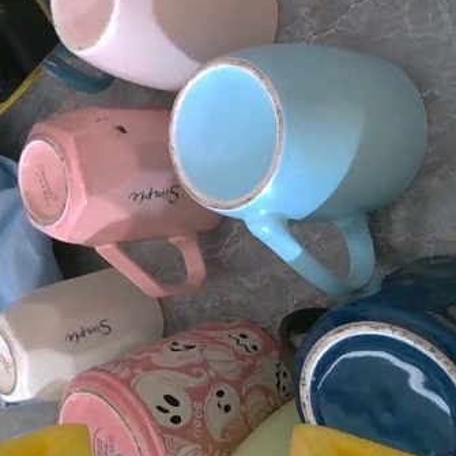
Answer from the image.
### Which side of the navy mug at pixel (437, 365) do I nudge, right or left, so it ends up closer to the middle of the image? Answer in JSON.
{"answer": "right"}

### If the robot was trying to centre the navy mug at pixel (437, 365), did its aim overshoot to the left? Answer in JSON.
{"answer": "yes"}

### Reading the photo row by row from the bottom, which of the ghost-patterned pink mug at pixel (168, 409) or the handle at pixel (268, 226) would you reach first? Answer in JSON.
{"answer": "the ghost-patterned pink mug"}

